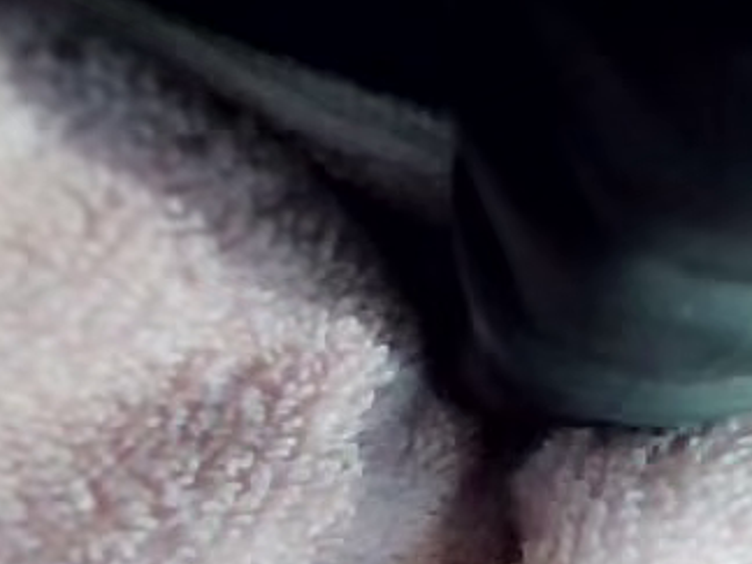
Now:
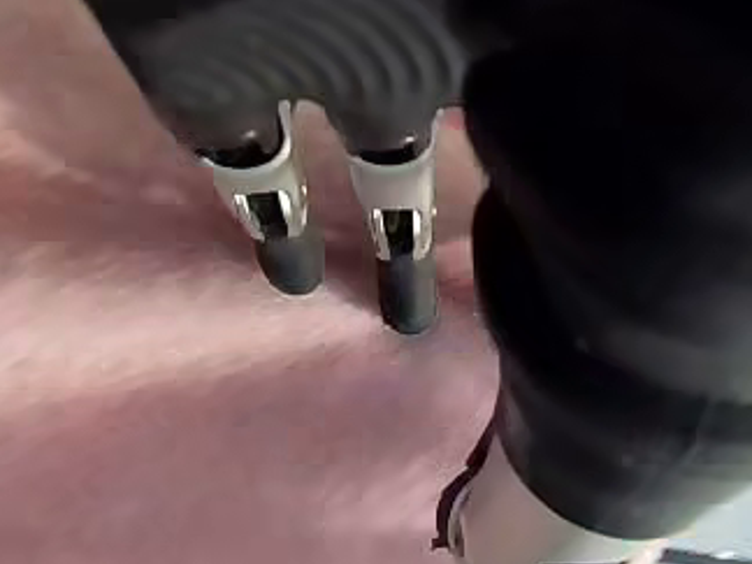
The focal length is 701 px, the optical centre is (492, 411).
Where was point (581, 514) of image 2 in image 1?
on the gripper
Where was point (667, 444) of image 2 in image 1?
on the gripper
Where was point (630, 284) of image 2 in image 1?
on the gripper
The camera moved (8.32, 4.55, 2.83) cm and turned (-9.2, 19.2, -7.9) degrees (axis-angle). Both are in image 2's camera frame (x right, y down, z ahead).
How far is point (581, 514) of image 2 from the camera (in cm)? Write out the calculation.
Same point in image 1: it moves with the camera, so can't triangulate
Depth: about 9.0 cm
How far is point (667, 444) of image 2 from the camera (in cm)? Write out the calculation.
Same point in image 1: it moves with the camera, so can't triangulate
Depth: about 7.0 cm
